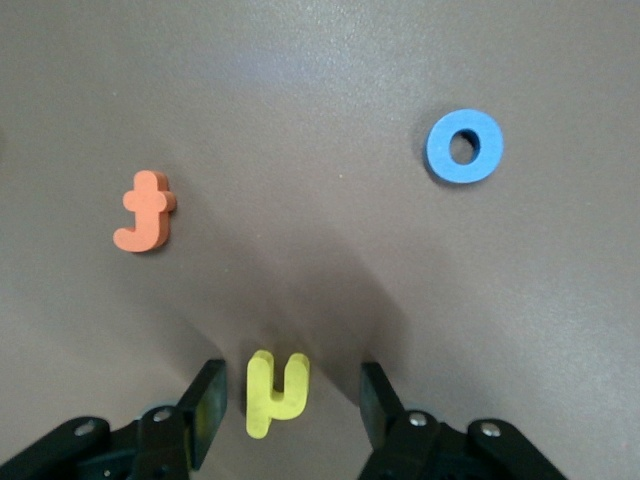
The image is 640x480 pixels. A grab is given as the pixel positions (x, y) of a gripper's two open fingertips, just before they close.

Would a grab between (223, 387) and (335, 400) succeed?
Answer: Yes

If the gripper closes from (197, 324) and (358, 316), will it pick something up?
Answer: No

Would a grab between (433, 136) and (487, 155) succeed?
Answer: No

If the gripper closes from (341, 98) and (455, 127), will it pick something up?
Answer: No

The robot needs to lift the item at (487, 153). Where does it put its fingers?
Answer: [[437, 84], [479, 211]]

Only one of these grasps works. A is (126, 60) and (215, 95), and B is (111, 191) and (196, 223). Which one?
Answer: B

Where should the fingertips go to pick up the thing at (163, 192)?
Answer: [[105, 193], [199, 231]]

